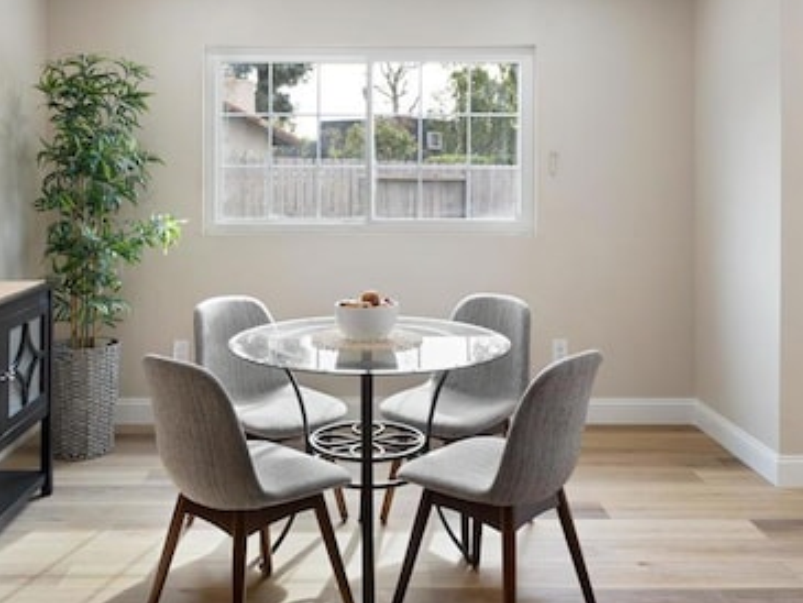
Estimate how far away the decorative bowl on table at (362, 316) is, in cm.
306.6
